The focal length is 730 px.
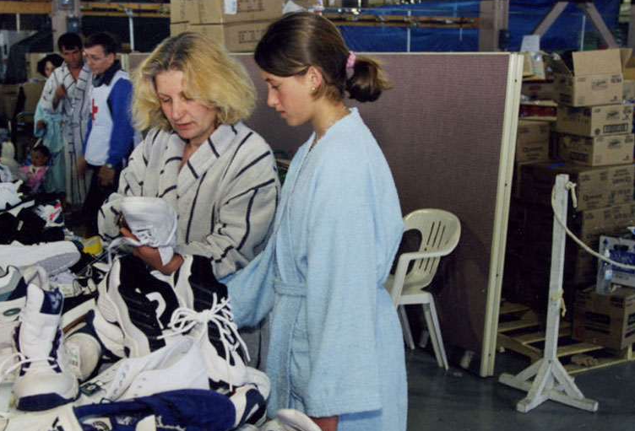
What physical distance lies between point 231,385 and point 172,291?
230 mm

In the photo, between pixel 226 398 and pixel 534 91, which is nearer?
pixel 226 398

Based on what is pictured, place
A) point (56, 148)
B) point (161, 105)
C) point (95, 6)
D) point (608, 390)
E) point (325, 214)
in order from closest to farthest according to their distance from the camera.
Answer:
point (325, 214), point (161, 105), point (608, 390), point (56, 148), point (95, 6)

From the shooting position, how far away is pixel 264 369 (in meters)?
1.85

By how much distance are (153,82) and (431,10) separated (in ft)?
30.9

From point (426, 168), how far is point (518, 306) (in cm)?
122

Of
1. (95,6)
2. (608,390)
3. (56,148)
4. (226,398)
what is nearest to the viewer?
(226,398)

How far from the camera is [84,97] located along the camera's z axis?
246 inches

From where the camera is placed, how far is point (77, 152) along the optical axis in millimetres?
6607

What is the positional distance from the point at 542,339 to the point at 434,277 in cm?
69

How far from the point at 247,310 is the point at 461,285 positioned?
2367 mm

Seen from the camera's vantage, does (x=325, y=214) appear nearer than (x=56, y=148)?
Yes

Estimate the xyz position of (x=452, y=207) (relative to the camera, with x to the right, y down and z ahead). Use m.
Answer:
(0.70, -0.04, 3.88)

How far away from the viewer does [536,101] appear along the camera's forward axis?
270 inches

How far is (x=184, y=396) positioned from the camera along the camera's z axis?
115 centimetres

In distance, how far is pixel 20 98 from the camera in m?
9.58

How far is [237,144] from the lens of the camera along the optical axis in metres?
1.98

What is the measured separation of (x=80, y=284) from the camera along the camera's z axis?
2.09m

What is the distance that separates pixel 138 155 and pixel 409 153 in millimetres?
2115

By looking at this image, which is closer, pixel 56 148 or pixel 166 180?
pixel 166 180

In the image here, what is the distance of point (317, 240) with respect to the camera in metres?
1.50

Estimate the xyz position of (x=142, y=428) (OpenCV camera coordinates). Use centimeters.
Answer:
(-26, 32, 108)

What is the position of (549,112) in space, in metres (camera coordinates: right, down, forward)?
(1.92, -0.85, 6.25)
